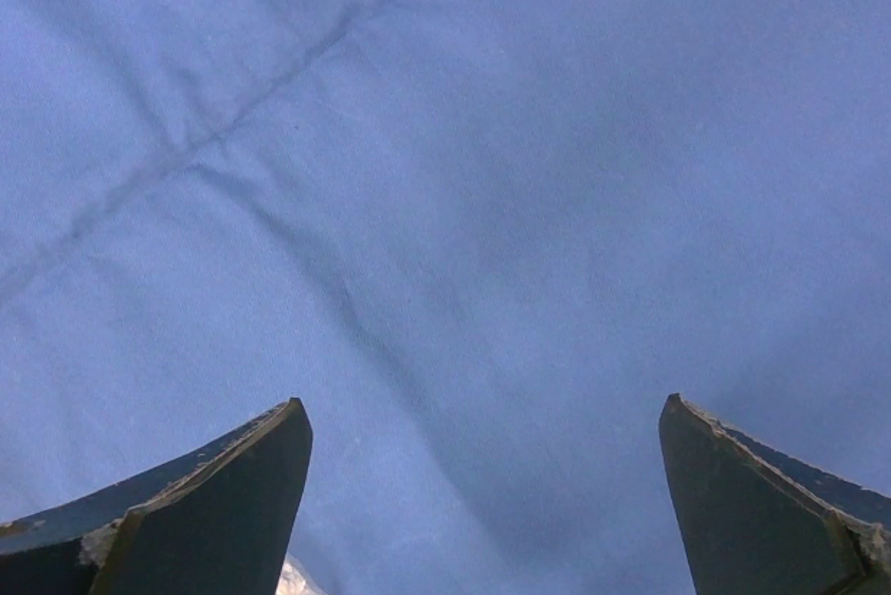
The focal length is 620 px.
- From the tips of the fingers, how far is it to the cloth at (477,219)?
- 97 millimeters.
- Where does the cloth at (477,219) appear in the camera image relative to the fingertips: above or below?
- Above.
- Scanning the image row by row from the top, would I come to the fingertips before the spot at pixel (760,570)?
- Yes.
